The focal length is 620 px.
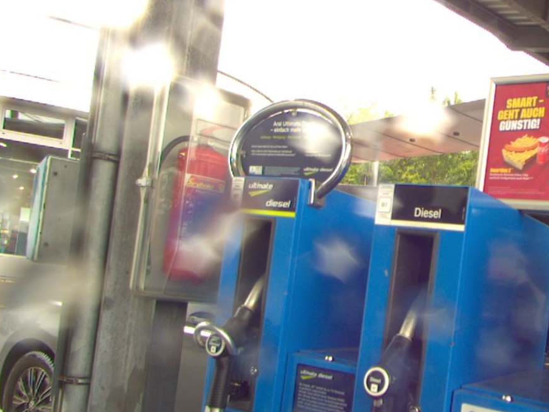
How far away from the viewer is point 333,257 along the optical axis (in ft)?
4.82

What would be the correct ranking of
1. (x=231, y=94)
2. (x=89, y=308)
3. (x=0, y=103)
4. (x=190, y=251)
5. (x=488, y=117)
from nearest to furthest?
1. (x=488, y=117)
2. (x=190, y=251)
3. (x=231, y=94)
4. (x=89, y=308)
5. (x=0, y=103)

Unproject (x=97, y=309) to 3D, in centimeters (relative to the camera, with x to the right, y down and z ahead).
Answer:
(-103, 60, 385)

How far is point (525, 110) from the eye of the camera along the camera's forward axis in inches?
50.5

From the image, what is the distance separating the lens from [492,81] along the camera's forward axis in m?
1.30

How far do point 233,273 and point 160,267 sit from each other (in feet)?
0.71

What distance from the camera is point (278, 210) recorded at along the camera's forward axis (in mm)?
1406

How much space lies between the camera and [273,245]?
54.4 inches

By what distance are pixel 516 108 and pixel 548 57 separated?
132 millimetres

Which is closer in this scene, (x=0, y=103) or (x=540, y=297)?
(x=540, y=297)

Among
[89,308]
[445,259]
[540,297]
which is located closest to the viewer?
[445,259]

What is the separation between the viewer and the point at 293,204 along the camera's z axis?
54.8 inches

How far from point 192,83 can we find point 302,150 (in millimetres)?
569

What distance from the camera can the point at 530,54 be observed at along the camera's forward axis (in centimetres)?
140

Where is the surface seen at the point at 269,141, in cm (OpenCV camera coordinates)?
(-1, -15, 154)

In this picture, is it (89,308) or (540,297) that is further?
(89,308)

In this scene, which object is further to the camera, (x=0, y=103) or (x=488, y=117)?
(x=0, y=103)

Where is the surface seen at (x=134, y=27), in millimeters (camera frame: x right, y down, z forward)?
(-447, -562, 2217)

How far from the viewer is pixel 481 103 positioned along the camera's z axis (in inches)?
51.4

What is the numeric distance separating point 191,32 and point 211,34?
0.32 feet

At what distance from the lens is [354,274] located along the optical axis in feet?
4.86

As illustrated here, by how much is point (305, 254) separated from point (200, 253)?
56cm

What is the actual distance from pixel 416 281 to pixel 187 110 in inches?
34.2
